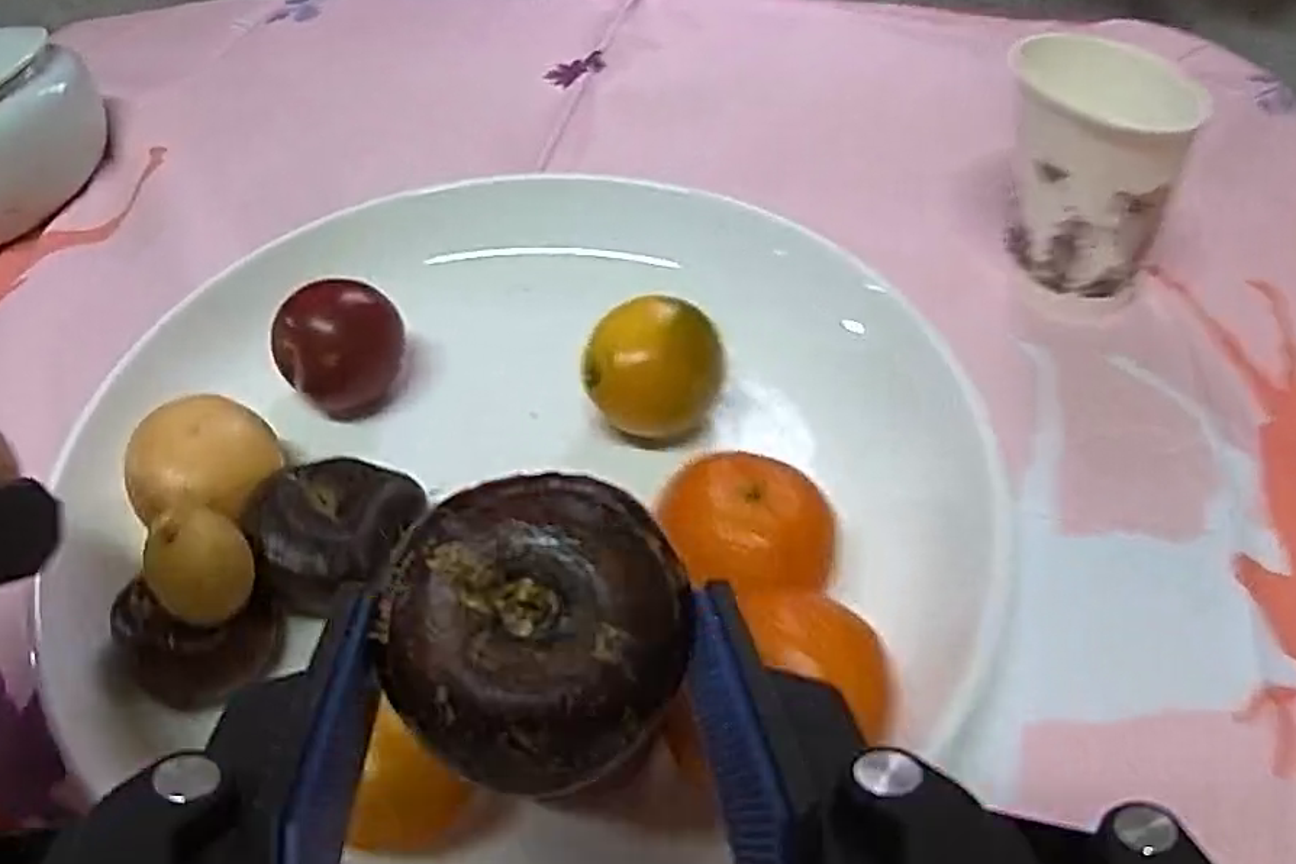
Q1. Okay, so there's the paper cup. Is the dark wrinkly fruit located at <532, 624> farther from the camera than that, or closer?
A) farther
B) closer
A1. B

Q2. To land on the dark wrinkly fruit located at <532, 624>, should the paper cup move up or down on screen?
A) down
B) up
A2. A

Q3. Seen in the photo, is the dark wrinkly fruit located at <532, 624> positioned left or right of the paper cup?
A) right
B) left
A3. B

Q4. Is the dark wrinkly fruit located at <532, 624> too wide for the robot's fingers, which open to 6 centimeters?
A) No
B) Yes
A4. A

